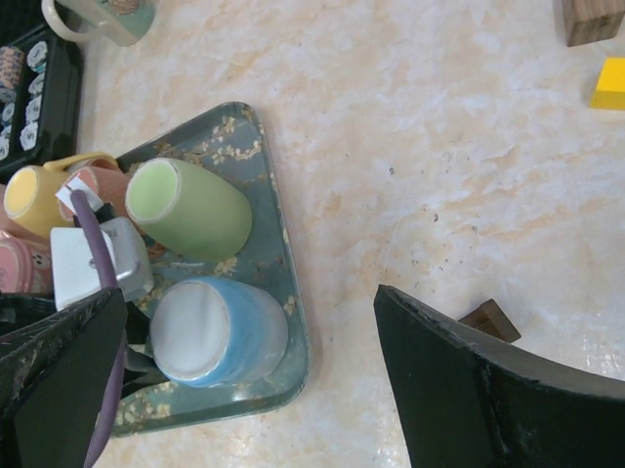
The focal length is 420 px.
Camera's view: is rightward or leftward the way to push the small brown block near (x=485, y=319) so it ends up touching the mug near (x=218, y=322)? leftward
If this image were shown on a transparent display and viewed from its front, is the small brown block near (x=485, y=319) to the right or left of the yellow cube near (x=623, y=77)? left
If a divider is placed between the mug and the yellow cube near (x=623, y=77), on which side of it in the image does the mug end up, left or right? left
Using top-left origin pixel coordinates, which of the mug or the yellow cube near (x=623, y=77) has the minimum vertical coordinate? the yellow cube
